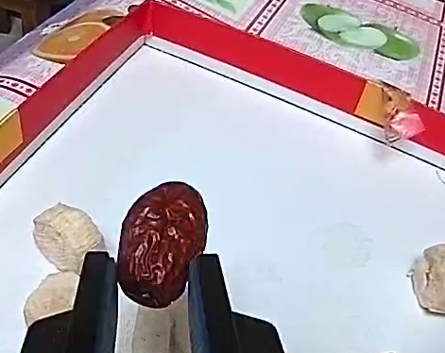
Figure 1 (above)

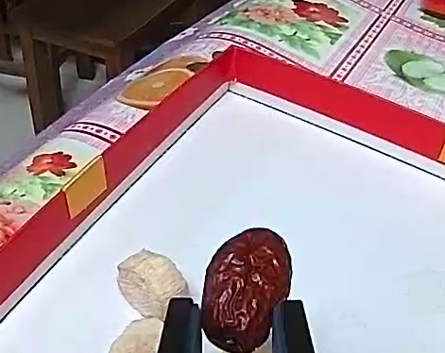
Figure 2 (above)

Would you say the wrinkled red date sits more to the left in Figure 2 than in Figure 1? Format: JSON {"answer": "no"}
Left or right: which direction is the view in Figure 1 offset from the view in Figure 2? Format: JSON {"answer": "right"}
